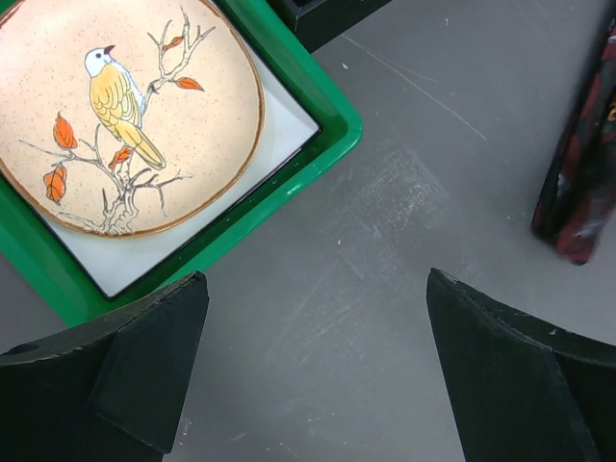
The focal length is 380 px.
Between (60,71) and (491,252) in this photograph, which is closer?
(60,71)

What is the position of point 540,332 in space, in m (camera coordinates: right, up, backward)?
(0.051, -0.023, -0.084)

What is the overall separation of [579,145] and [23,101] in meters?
0.48

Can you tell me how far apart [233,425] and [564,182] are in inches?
14.88

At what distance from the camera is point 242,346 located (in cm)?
32.1

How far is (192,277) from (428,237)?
0.26 meters

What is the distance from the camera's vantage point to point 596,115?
363 mm

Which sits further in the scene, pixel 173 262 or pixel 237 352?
pixel 237 352

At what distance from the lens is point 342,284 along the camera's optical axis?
0.34 m

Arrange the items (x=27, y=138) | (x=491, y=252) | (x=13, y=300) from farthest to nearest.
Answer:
1. (x=491, y=252)
2. (x=13, y=300)
3. (x=27, y=138)

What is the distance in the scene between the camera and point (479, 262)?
355 millimetres

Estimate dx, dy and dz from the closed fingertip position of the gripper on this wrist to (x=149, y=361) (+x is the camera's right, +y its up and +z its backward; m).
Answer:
(-0.045, -0.016, 0.049)

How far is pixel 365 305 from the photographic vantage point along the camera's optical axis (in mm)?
338

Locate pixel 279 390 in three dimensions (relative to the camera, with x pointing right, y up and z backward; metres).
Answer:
(-0.029, -0.137, -0.324)

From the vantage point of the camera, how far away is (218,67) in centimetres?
29.7

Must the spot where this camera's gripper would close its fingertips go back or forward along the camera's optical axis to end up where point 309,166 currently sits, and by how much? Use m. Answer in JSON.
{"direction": "forward", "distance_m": 0.122}

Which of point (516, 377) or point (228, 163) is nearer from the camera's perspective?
point (516, 377)

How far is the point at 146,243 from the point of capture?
285mm

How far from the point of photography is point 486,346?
95mm

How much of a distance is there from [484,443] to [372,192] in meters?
0.26

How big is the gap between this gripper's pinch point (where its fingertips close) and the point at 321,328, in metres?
0.19

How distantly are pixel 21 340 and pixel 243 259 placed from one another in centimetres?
18.5

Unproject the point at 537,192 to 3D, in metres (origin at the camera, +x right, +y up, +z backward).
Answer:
(0.221, 0.039, -0.367)

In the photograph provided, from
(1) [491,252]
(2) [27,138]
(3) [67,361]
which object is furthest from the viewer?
(1) [491,252]

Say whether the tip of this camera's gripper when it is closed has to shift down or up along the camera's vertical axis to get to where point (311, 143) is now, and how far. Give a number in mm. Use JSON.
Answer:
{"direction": "up", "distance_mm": 91}

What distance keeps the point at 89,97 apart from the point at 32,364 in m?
0.29

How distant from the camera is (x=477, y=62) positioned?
363mm
